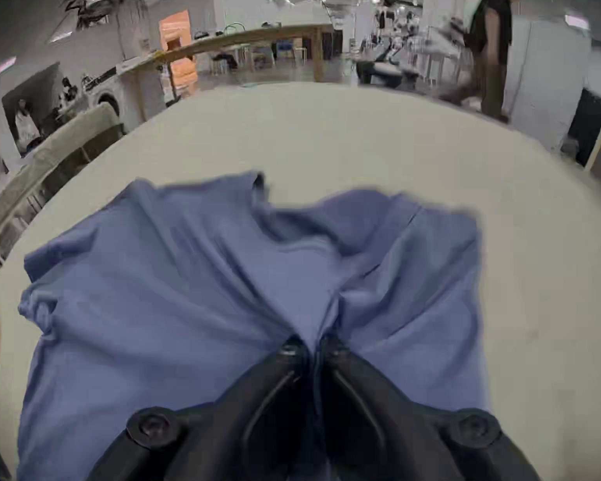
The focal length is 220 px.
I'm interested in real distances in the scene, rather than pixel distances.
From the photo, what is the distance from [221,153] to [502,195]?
1.303 ft

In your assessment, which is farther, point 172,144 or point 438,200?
point 172,144

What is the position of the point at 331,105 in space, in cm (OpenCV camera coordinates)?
(6.1, -28.2, 40.4)

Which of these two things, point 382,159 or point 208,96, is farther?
point 208,96

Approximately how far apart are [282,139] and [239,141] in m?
0.063

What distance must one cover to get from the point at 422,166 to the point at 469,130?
32.3 cm

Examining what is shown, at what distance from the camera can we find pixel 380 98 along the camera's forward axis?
0.475 m

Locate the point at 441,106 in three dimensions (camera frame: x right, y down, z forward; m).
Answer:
(0.436, -0.425, 0.517)

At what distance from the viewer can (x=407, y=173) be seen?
0.770ft

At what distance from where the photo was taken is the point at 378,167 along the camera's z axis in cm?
24.1

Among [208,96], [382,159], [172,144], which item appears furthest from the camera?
[208,96]

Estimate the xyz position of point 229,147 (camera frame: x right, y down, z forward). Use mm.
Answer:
(-100, -129, 284)

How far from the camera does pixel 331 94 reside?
466mm

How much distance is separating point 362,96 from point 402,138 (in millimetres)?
259

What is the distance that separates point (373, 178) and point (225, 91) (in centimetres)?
58.7

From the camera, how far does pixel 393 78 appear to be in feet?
8.053

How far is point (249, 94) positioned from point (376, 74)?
310.0 cm

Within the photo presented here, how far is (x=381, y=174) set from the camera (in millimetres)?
232

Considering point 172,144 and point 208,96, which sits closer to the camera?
point 172,144

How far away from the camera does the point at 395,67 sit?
7.651ft

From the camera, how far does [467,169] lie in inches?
10.00

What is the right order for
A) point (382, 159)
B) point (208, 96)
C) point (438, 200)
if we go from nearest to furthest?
point (438, 200), point (382, 159), point (208, 96)

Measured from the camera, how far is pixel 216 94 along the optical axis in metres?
0.527
